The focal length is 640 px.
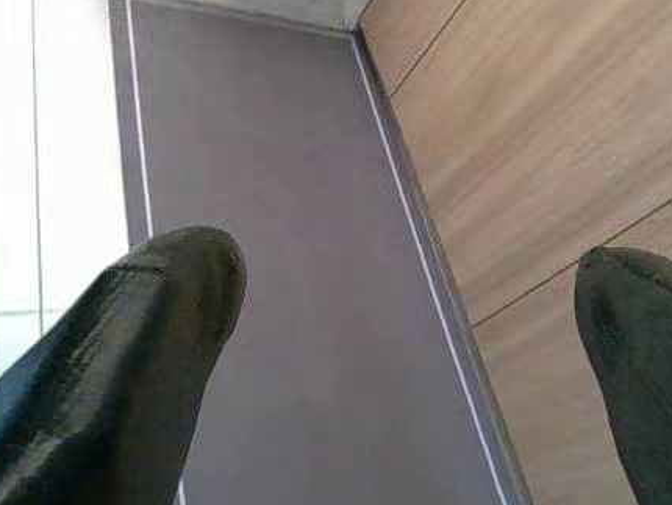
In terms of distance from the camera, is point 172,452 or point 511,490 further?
point 511,490

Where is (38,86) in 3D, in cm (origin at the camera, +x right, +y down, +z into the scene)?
(-47.2, -26.3, 99.9)

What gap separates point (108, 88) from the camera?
104.6cm

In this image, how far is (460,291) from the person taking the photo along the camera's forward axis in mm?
1063

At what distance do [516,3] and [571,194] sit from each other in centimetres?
29.8

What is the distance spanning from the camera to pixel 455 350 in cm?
103.8

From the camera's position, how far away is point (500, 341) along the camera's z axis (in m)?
0.983

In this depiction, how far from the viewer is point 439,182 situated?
43.11 inches

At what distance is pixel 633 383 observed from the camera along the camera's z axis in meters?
0.082

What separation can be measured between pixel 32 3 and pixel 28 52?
10.2 centimetres

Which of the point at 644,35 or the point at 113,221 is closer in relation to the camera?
the point at 644,35

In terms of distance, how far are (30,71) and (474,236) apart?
75.9 cm

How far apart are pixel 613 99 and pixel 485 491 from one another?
0.587 metres

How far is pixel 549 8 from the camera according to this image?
84.7 cm

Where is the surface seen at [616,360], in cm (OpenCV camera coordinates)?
(3.9, 1.5, 8.7)

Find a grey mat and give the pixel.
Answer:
(274, 311)

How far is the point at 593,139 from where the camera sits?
0.801 meters

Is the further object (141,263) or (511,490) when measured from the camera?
(511,490)
